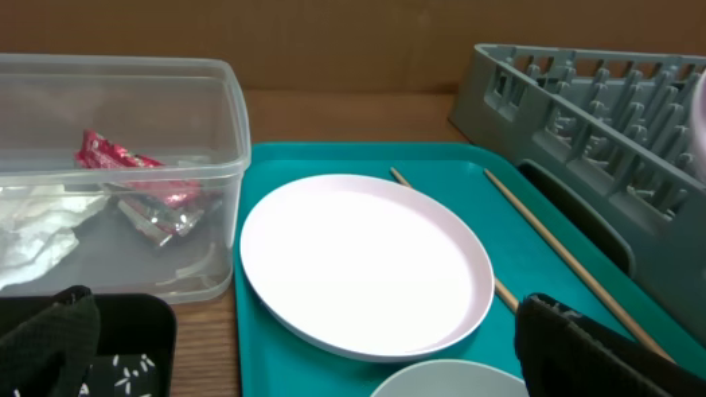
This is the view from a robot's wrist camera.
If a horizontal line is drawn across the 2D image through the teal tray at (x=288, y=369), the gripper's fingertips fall above it.
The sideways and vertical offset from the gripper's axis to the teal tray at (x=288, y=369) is 12 mm left and 154 mm down.
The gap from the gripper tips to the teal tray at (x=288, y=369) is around 186 mm.
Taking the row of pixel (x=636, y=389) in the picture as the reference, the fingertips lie above it.
